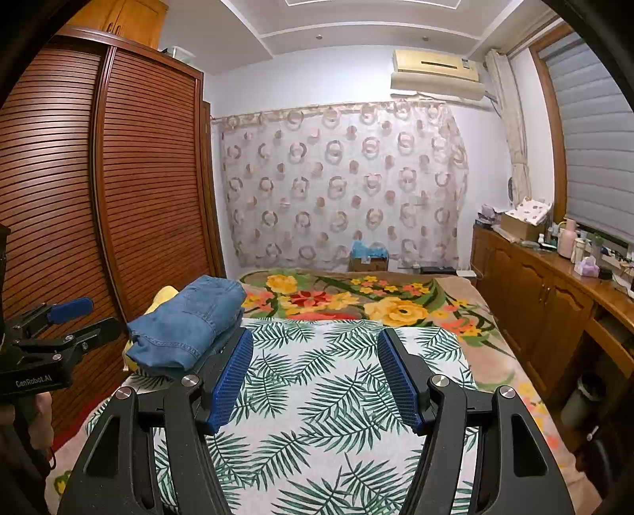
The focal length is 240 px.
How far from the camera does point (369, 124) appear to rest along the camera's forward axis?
1736mm

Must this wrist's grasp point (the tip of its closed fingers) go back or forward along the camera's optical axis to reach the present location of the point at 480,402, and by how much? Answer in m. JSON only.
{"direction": "back", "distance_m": 0.061}

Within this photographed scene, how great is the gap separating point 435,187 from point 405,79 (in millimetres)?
927

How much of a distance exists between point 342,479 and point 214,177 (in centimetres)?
238.1

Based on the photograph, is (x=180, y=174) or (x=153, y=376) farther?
(x=180, y=174)

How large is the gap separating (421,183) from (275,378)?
1.897 m

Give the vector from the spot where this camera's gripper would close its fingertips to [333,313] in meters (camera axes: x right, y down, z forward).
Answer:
(0.069, 0.143, 0.972)

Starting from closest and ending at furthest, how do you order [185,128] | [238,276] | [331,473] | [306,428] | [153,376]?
[331,473] < [306,428] < [153,376] < [185,128] < [238,276]

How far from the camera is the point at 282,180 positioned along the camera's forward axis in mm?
2026

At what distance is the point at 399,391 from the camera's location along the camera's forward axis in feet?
0.291

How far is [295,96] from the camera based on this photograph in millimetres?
1751

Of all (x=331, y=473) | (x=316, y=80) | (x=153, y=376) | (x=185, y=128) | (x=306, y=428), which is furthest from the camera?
(x=316, y=80)

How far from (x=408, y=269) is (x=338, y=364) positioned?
1.750 metres

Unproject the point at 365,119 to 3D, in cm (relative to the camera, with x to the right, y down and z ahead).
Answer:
(38.3, -123.0, 172.8)

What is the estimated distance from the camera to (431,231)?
6.256 ft

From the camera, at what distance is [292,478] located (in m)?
0.226

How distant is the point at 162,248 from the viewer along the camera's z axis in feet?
3.209

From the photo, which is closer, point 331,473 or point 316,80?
point 331,473

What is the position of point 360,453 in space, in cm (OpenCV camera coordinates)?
(5.5, 23.2, 26.0)

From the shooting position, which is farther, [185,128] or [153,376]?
[185,128]

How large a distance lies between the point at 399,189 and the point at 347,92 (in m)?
0.925

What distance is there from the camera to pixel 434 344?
1.490ft

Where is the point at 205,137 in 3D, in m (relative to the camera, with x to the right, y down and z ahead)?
(-0.659, -0.798, 1.217)

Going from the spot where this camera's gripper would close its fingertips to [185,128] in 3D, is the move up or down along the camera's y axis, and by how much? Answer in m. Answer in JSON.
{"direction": "up", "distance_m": 0.792}

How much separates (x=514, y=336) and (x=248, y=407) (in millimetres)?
1586

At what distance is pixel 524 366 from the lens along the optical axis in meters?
1.014

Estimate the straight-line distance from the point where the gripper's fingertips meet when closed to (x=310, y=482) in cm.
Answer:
23.0
